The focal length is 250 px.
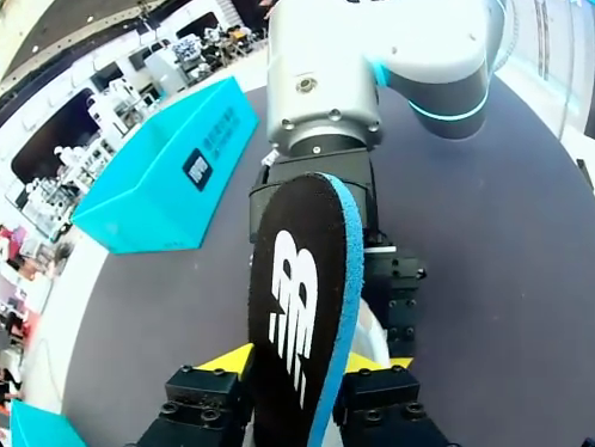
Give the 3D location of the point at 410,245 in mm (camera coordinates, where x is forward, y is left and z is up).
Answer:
(255, -122, -22)

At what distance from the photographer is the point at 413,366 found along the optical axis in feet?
0.587

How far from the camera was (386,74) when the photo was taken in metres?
0.187

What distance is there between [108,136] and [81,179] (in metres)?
0.952

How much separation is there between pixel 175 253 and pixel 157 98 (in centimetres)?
717.2

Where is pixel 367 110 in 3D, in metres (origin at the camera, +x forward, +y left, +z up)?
(0.159, -0.048, 0.079)

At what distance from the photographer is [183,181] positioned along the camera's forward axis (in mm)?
343

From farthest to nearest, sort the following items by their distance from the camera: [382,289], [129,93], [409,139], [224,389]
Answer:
[129,93] → [409,139] → [382,289] → [224,389]

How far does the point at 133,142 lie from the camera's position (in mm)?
537

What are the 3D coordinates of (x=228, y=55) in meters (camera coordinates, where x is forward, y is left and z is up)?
(5.397, 1.741, 4.451)

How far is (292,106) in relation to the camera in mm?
165

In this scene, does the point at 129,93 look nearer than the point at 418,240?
No

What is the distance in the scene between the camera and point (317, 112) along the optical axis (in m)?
0.158

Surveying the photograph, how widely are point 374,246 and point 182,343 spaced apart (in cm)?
26.2

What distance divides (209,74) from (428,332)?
22.983 feet

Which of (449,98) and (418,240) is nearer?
(449,98)

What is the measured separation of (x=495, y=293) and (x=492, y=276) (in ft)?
0.061

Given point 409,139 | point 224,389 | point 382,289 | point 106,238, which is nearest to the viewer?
point 224,389

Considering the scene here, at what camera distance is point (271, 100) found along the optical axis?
0.181 meters

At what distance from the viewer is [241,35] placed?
5.310 meters

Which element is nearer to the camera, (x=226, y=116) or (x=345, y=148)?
(x=345, y=148)

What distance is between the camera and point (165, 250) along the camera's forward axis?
15.46 inches

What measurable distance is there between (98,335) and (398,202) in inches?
21.71
